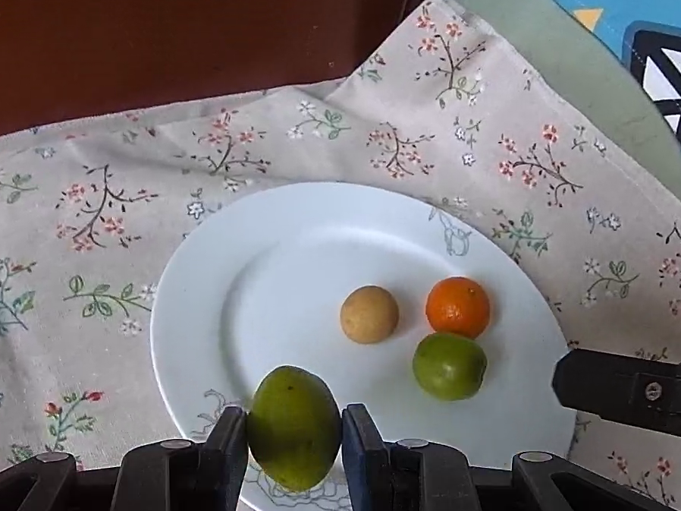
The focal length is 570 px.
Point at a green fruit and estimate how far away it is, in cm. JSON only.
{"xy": [296, 414], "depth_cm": 14.5}
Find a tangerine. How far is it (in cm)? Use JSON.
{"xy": [456, 308], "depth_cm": 26.2}
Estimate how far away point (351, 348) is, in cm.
26.3
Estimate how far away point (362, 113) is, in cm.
39.6
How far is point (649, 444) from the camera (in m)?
0.259
